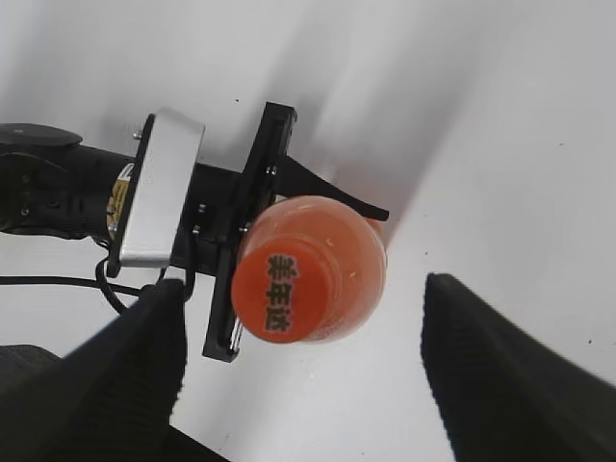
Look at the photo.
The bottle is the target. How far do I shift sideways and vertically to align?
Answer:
0.001 m to the right, 0.002 m up
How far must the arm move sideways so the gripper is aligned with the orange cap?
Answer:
0.007 m to the left
